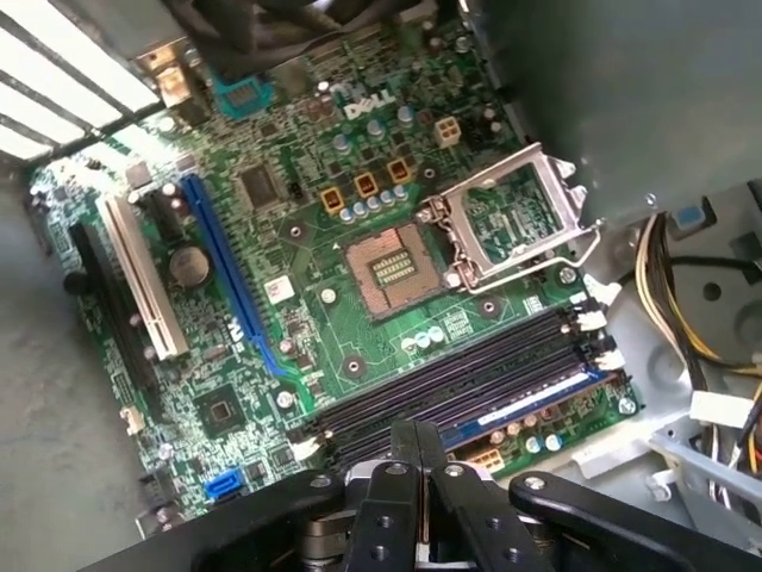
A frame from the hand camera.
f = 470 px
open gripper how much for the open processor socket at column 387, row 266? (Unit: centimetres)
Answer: 3.9
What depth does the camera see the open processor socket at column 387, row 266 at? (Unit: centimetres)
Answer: 24.1
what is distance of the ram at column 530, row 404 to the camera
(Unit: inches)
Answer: 8.2
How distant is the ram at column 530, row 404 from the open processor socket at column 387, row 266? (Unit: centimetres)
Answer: 9.5
